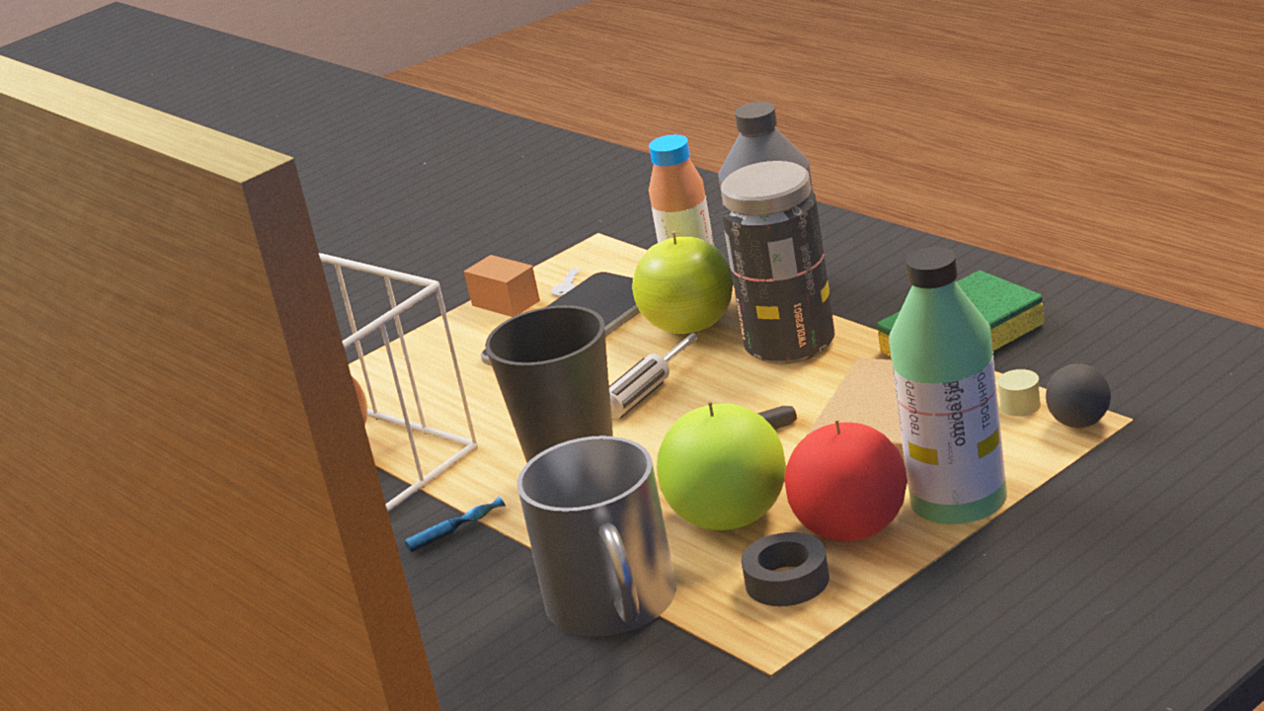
Next, the distance between the screwdriver at pixel [643, 379] and the block at pixel [502, 285]. I need it in feet. Just the number.
=> 0.7
In terms of distance to the camera, which is greater: the block at pixel [502, 285] or the spot at pixel [697, 482]?
=> block at pixel [502, 285]
Estimate the distance from the camera to the cylinder at pixel [1019, 393]. I need it in feet. Just the number.
=> 4.8
What's the depth to the spot at pixel [1018, 140] in feet? Just the number.
=> 11.3
